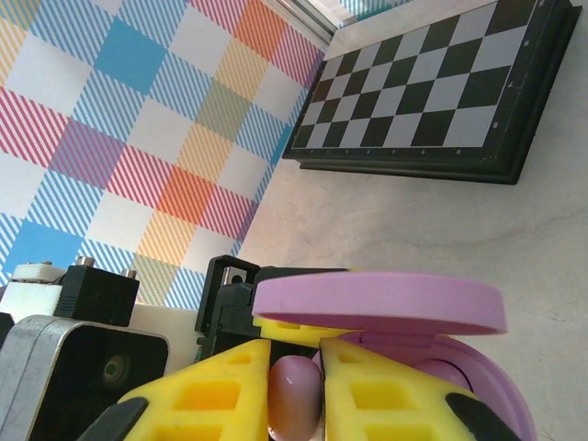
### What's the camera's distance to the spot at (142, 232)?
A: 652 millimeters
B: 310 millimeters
A

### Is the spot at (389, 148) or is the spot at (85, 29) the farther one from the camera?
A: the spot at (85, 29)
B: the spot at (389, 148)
A

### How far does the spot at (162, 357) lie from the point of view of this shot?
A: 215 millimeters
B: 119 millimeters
B

